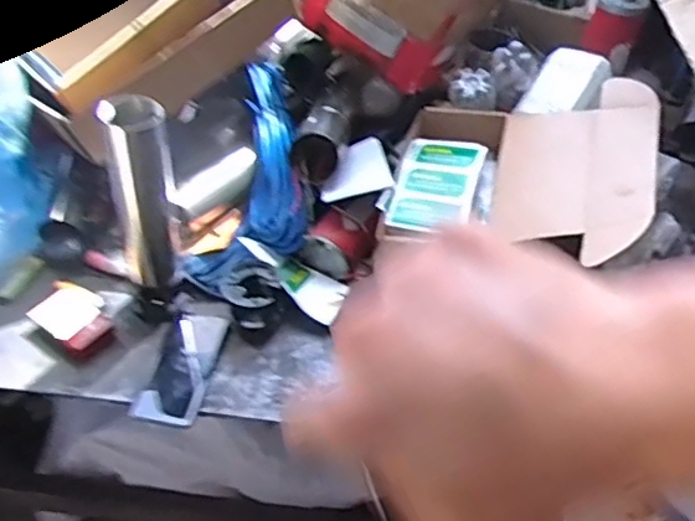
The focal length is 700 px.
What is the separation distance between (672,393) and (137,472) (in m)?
1.165

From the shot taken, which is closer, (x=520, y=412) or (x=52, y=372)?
(x=520, y=412)

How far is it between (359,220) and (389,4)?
0.338 meters

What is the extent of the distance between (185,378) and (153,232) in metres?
0.186

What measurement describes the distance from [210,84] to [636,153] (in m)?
0.689

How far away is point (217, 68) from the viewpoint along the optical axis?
1.187 metres

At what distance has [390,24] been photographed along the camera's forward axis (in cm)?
104.5

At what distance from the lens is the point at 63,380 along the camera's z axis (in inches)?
33.03

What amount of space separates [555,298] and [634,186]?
65.4 centimetres

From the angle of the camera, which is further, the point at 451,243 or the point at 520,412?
the point at 451,243

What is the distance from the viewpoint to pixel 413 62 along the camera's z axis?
110.9cm

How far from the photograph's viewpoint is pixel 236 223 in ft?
3.302

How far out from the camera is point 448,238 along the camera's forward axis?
8.57 inches

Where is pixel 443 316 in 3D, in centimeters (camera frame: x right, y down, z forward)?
(2.8, 1.6, 20.3)

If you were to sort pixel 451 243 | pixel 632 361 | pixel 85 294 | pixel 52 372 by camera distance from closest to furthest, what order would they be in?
pixel 632 361
pixel 451 243
pixel 52 372
pixel 85 294

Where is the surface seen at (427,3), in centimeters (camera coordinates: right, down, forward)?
(11.7, -37.7, 102.9)

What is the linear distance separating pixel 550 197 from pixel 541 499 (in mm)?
698

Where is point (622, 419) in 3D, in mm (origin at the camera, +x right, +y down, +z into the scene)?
(70, 41, 179)

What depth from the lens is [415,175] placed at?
95.7cm

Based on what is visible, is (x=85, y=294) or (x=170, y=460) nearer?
(x=85, y=294)

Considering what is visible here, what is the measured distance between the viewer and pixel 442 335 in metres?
0.199

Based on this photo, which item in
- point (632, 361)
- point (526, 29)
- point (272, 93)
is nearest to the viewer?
point (632, 361)

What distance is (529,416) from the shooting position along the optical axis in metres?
0.189
